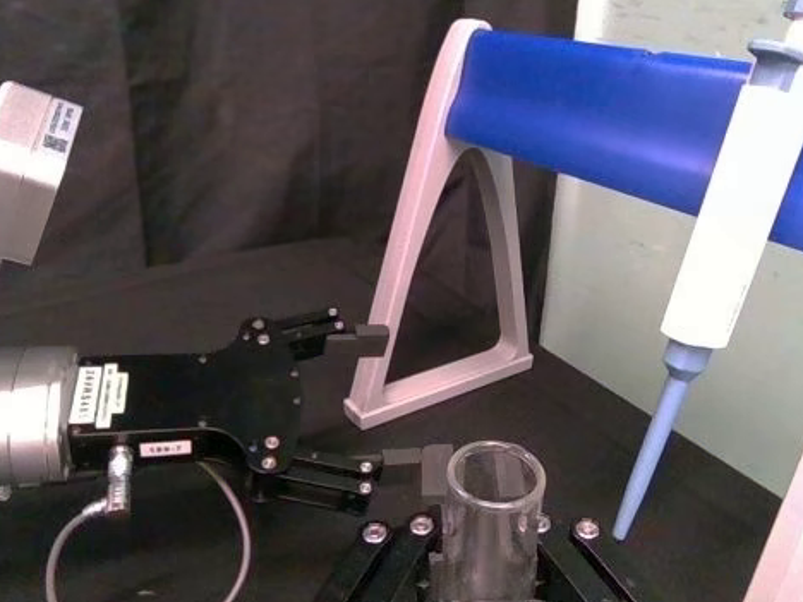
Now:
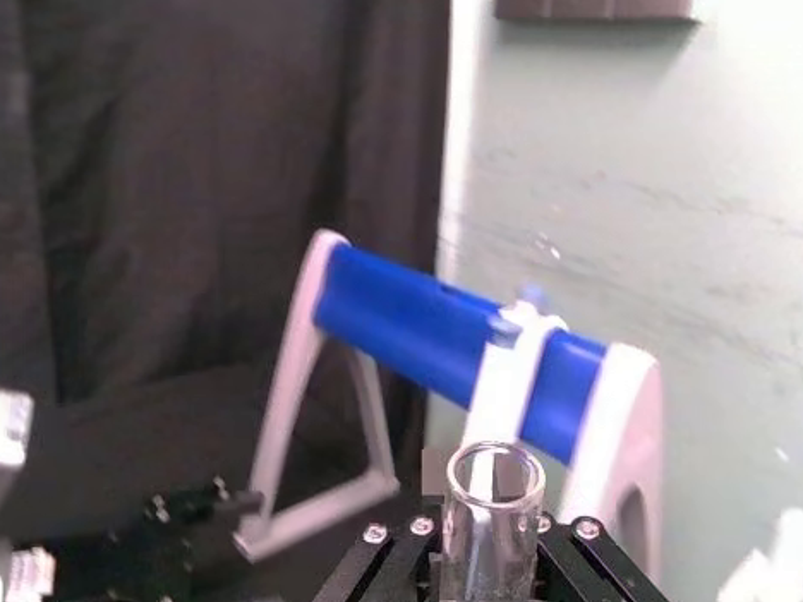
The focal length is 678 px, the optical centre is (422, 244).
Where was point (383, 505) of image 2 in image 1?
[514, 378]
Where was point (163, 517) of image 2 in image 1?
[265, 342]
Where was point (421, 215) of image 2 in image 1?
hidden
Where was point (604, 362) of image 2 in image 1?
out of view
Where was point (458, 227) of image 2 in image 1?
hidden
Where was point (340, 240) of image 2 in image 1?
[481, 27]
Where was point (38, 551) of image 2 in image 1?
[111, 368]
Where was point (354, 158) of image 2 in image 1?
[473, 0]
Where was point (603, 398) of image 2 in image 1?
out of view
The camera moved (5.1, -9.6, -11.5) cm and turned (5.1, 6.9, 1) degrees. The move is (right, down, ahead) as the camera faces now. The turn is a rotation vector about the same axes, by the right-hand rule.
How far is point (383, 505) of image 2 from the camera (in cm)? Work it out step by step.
In image 1: (514, 378)
Lens distortion: small
Corrected for the turn = (514, 378) rotated by (-5.1, -6.9, -1) degrees = (436, 440)
Parallax in y = 440 - 505 = -65 px
Pixels from centre = 440 - 244 = 196 px
Depth = (focal length * move down - pixels from centre * move ahead) / parallax = (678 * (-9.6) - 196 * (-11.5)) / (-65) = (-6508.8 - (-2254)) / (-65) = -4254.8 / (-65) = 65.5 cm
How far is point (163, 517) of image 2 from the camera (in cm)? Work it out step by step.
In image 1: (265, 342)
Lens distortion: small
Corrected for the turn = (265, 342) rotated by (-5.1, -6.9, -1) degrees = (175, 413)
Parallax in y = 413 - 517 = -104 px
Pixels from centre = 413 - 244 = 169 px
Depth = (focal length * move down - pixels from centre * move ahead) / parallax = (678 * (-9.6) - 169 * (-11.5)) / (-104) = (-6508.8 - (-1943.5)) / (-104) = -4565.3 / (-104) = 43.9 cm
